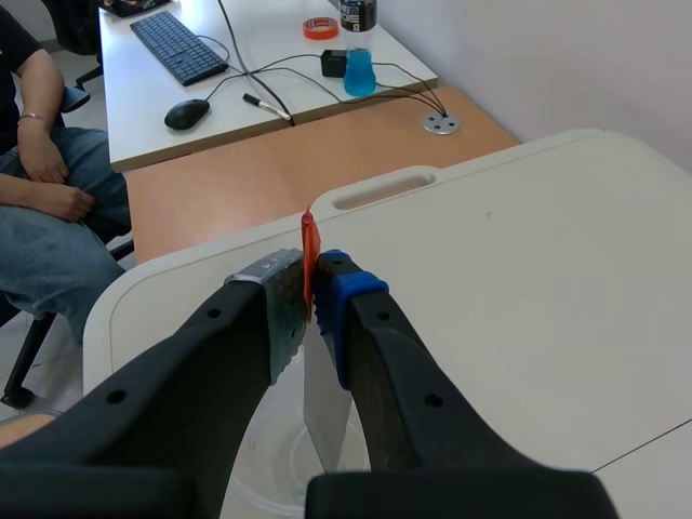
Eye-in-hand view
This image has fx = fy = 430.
how far is the blue solution from the camera along each axis (x right, y down, z forward)? give three numbers in centimetres.
=> (1.5, -36.5, 88.0)
Using the camera axes x right, y down, z forward, what are the x, y, z coordinates of the bottle in centimetres?
=> (1.8, -42.1, 81.2)
